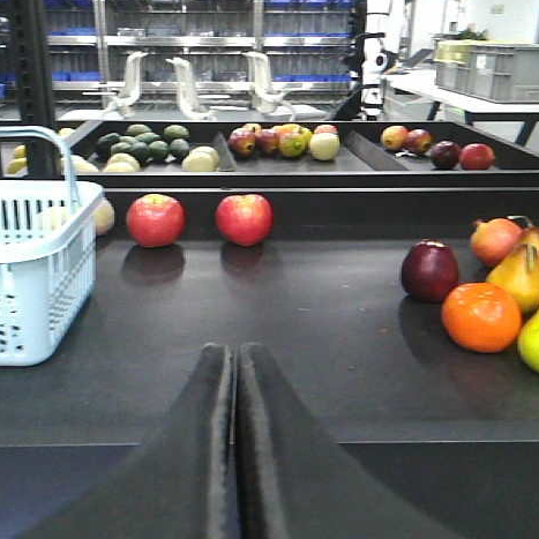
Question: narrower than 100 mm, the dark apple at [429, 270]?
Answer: yes

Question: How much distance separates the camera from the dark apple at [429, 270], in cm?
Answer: 75.4 cm

